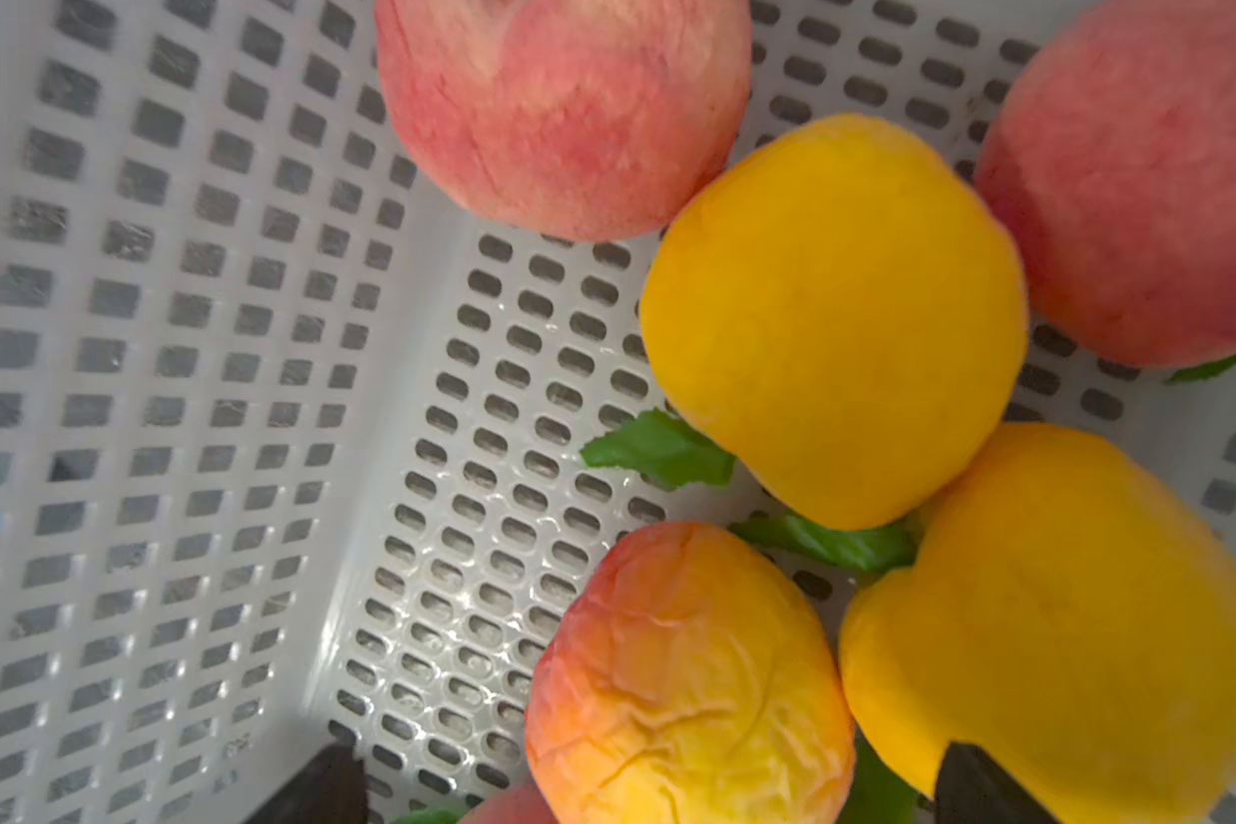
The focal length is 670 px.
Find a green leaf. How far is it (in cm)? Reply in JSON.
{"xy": [655, 447], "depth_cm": 16.2}
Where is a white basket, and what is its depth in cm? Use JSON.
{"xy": [164, 331], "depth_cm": 13.2}
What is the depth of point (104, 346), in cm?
12.3
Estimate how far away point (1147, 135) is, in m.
0.106
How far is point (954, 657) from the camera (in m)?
0.114
